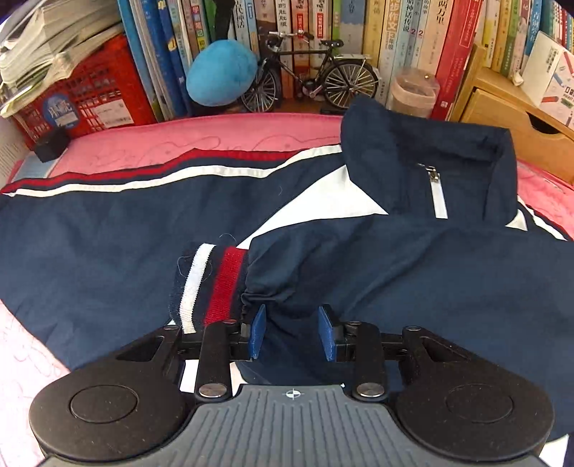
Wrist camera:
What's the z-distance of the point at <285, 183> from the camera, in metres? Approximately 0.202 m
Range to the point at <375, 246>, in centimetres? Approximately 15.1 cm
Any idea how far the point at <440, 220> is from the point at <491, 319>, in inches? Approximately 3.1 in
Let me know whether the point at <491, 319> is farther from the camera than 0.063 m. Yes
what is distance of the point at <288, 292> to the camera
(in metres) Approximately 0.147 m
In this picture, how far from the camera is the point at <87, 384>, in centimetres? Approximately 4.6 cm
